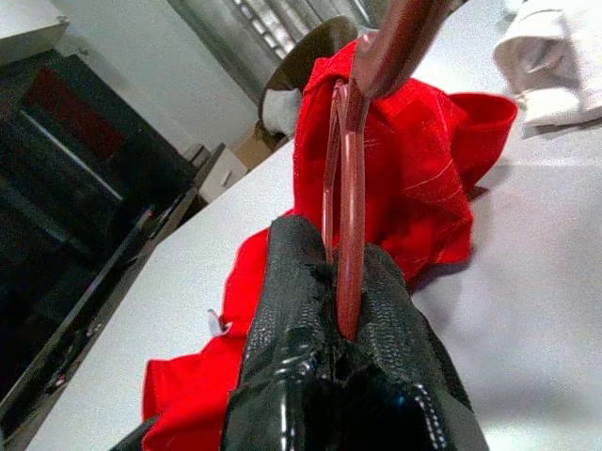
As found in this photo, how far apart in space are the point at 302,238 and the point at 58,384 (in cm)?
117.4

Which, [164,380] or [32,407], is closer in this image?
[164,380]

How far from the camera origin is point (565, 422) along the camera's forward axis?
0.487ft

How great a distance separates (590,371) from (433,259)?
8.6cm

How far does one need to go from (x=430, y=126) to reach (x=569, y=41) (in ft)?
0.44

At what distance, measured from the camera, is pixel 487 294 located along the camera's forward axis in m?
0.21

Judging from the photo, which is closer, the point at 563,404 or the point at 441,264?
the point at 563,404

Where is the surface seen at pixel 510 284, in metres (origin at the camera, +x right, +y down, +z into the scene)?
(0.113, 0.033, 0.203)

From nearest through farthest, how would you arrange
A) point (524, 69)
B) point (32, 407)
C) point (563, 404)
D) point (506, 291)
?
point (563, 404), point (506, 291), point (524, 69), point (32, 407)

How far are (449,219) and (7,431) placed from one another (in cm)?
119.4

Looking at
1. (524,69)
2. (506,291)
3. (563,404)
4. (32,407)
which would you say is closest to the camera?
(563,404)

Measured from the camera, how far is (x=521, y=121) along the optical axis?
0.28m

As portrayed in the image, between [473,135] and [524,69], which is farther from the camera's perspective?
[524,69]

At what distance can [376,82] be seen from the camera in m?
0.06

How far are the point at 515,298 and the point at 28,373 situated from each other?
4.186 ft

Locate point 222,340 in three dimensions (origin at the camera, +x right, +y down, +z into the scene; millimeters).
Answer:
(-54, 80, 257)

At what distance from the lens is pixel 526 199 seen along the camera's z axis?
233 millimetres

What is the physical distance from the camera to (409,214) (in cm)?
19.9

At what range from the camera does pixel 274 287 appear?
0.07 metres

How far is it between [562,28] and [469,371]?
0.21m

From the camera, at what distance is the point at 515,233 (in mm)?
222

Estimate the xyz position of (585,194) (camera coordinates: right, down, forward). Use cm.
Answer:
(15.8, -1.6, 20.9)

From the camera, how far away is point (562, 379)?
15.8 centimetres
